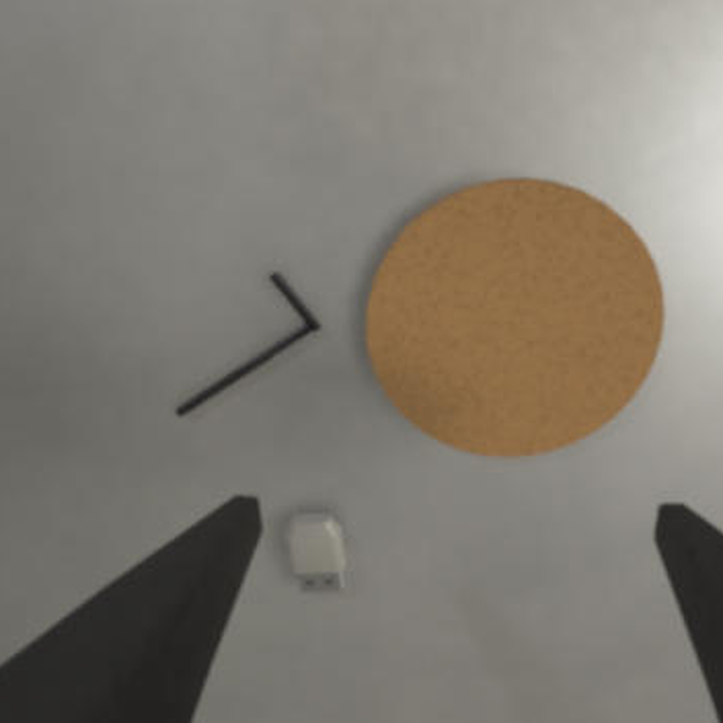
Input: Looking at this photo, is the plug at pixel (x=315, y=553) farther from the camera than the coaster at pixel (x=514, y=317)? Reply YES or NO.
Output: YES.
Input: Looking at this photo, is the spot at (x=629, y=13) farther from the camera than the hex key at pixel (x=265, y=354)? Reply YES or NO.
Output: NO.
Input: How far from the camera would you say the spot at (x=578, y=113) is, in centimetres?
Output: It's 16.0 cm away.
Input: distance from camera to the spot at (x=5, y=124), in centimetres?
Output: Looks like 17.9 cm.
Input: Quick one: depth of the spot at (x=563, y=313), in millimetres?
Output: The spot at (x=563, y=313) sits about 179 mm away.
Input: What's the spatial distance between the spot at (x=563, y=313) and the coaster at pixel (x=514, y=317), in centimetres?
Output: Somewhere around 1.4 cm.
